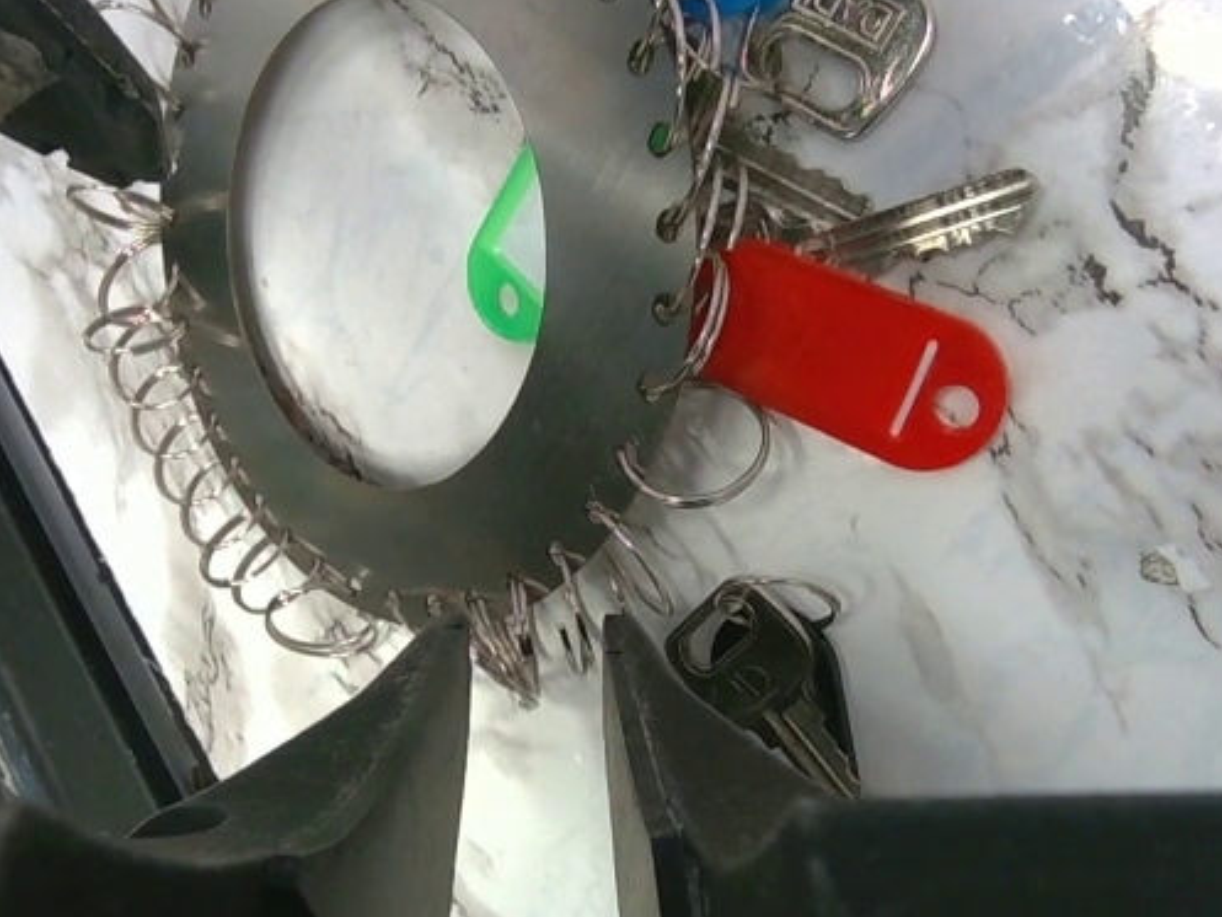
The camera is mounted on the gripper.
Question: How wide should I open the fingers to get around the red tag at (879, 369), in cm? Number only.
Answer: 2.1

Question: Longest side of the red tag at (879, 369) — how long, in cm? Number only.
Answer: 4.1

Question: Now determine: the key at (940, 222) or the silver disc, which is farther from the camera?
Answer: silver disc

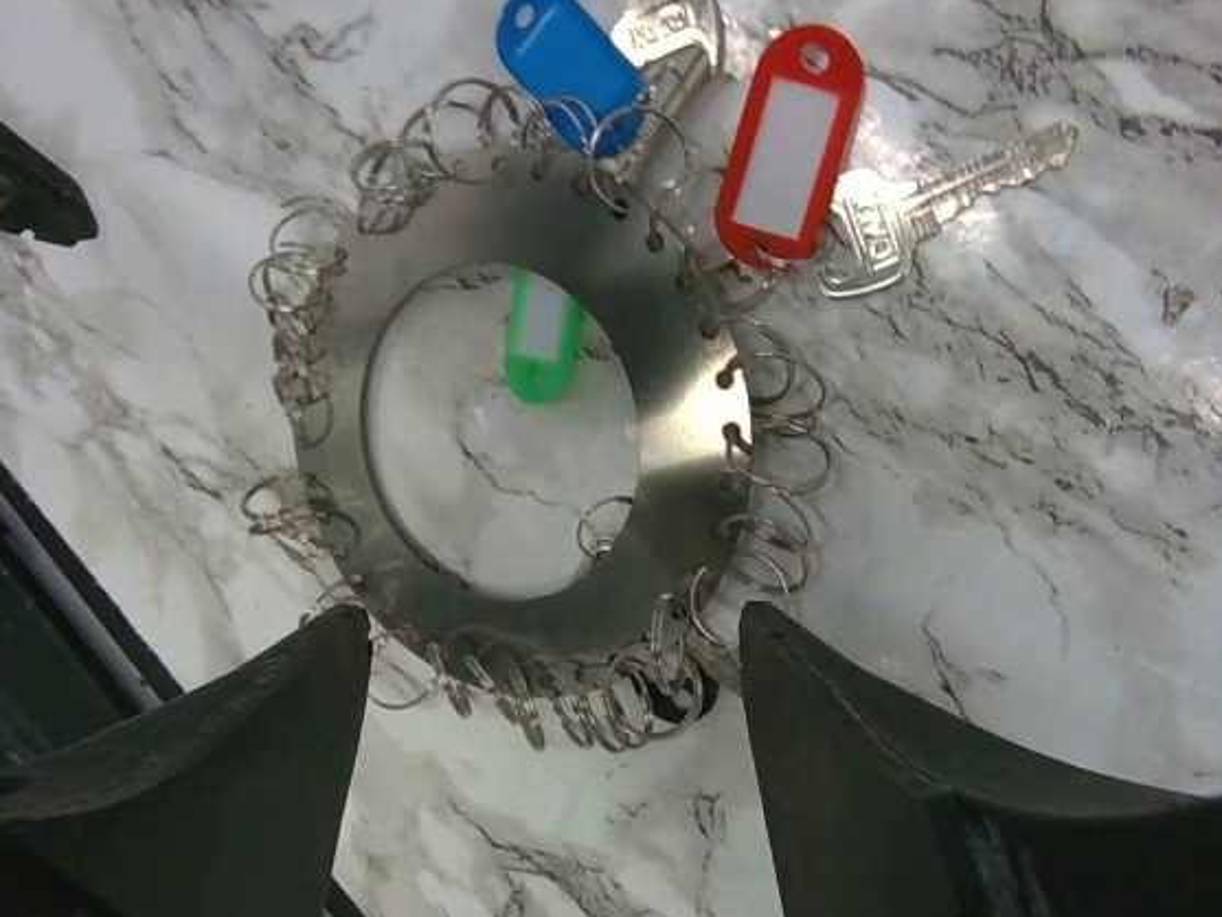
Question: How wide should I open the fingers to get around the red-tagged key, in cm? Number only.
Answer: 2.3

Question: Longest side of the red-tagged key — how long, in cm? Number only.
Answer: 4.8

Question: Now determine: the green tag at (547, 317) or the red-tagged key, which is farther from the camera?
Answer: green tag

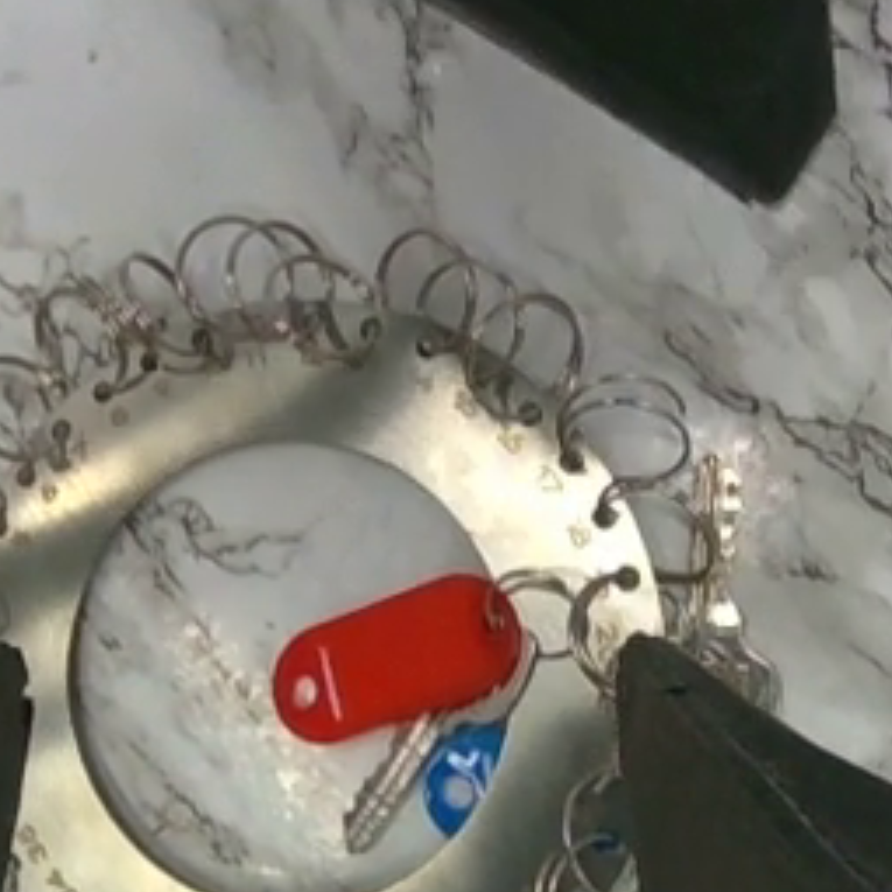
Question: How wide should I open the fingers to get around the red-headed key, in cm? Number only.
Answer: 2.2

Question: Longest side of the red-headed key — how long, in cm? Number only.
Answer: 4.8

